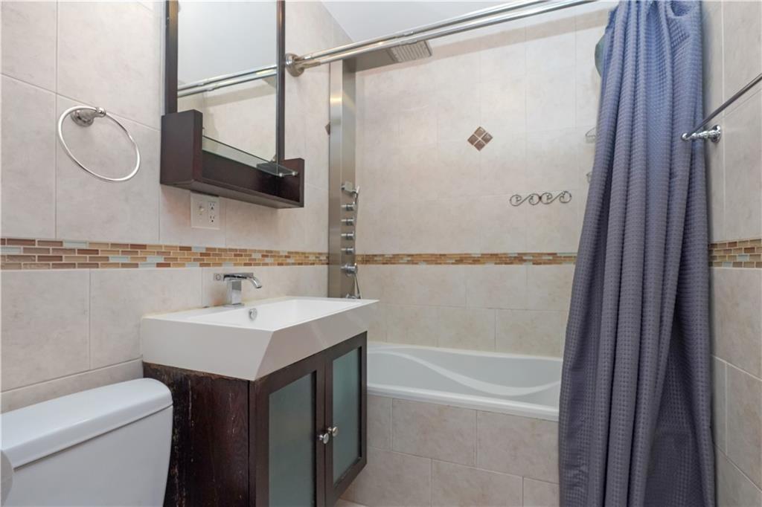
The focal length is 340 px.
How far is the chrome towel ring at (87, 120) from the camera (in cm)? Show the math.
Endpoints: (60, 114), (136, 174)
Actual size ≈ 23.8 cm
Apparent size = √((136 - 60)² + (174 - 114)²) = 97 px
Distance = focal length · actual size / apparent size = 340 · 23.8 / 97 = 83.4 cm
